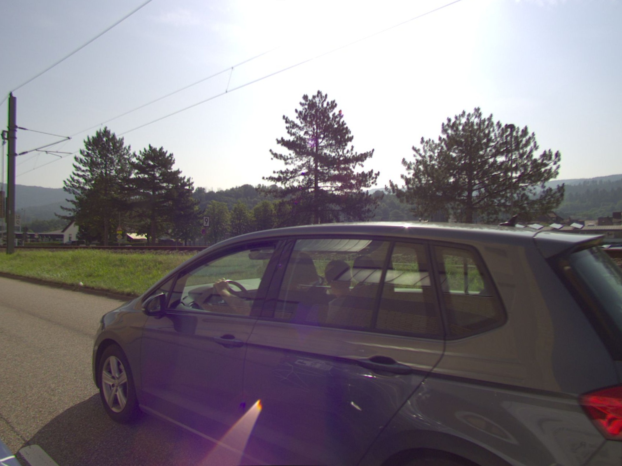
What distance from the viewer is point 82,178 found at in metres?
52.7

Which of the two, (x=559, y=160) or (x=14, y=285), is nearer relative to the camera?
(x=14, y=285)

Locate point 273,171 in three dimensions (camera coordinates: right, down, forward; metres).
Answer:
(-2.77, -4.43, 28.58)

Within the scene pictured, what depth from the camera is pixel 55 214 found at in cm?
4952

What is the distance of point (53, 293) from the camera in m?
10.4

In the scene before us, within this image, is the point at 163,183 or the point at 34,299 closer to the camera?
the point at 34,299

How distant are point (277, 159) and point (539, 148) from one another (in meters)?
17.5

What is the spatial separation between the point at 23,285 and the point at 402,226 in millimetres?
14690

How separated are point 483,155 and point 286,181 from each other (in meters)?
14.2

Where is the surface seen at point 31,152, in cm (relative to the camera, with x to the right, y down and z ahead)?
(-1755, -496, 2315)

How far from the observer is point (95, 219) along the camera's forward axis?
5886 cm

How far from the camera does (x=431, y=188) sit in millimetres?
21122

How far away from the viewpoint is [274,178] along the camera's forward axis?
2931 centimetres

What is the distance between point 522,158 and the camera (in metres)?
23.3

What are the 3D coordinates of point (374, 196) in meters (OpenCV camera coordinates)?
(4.96, -2.76, 30.68)

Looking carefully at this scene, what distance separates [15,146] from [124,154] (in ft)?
100

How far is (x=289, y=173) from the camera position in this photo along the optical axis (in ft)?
95.0

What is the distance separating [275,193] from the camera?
101 feet

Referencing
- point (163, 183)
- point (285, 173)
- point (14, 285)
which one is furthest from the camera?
point (163, 183)

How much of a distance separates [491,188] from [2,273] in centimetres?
2609

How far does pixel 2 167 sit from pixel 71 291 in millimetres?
17504

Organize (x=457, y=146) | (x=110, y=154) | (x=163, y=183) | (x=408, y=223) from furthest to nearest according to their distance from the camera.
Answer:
1. (x=110, y=154)
2. (x=163, y=183)
3. (x=457, y=146)
4. (x=408, y=223)

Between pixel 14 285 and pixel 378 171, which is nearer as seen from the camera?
pixel 14 285
